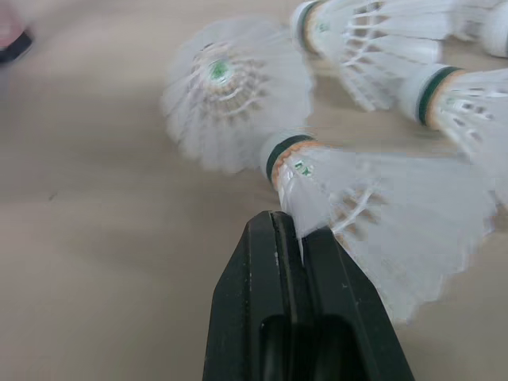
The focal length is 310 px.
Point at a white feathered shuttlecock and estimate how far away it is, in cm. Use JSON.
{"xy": [375, 43], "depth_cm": 14.3}
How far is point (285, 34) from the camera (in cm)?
14.4
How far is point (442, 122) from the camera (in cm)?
12.6
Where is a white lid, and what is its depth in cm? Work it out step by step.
Position in the image: (411, 89)
Edge pixels: (403, 114), (430, 64)
Apparent span = √((430 - 403)² + (114 - 64)²) = 57 px
True span ≈ 2.4 cm
Depth = focal length · true span / apparent span = 310 · 2.4 / 57 = 13.1 cm
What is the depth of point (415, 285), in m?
0.096
